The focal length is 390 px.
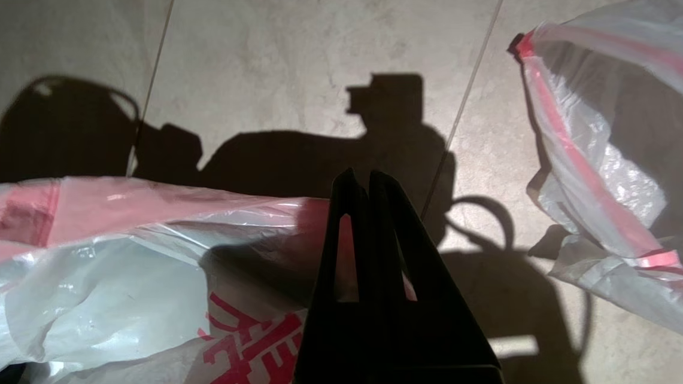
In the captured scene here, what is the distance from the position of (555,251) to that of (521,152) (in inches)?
3.80

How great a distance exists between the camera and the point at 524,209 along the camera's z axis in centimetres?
35.4

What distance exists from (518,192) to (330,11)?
9.61 inches

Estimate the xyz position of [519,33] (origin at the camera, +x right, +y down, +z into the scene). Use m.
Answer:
(0.158, -0.142, 0.343)

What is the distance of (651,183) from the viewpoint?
33.5 centimetres

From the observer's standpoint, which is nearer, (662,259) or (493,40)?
(662,259)

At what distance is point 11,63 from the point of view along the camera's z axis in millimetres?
416

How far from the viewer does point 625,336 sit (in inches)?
13.87

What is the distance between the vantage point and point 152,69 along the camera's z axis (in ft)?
1.297

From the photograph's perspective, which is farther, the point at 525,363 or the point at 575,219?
the point at 525,363

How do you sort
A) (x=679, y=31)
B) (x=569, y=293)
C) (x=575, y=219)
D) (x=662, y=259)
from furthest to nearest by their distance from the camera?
(x=569, y=293) → (x=575, y=219) → (x=662, y=259) → (x=679, y=31)

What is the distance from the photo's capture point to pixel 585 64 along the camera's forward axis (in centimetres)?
31.1

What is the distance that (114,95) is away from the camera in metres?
0.403

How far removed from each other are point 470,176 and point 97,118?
0.391 metres

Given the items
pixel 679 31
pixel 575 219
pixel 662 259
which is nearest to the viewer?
pixel 679 31

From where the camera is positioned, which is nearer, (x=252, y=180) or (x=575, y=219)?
(x=575, y=219)

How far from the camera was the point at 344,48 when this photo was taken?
14.42 inches

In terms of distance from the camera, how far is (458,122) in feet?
1.169

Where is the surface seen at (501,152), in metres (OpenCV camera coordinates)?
(0.145, -0.036, 0.353)

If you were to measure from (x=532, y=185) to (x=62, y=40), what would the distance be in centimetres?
50.2

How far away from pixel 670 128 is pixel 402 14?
0.251 metres

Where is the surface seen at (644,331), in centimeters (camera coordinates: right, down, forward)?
(27.8, 12.8, 35.0)

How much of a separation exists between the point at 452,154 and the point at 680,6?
17.9 cm
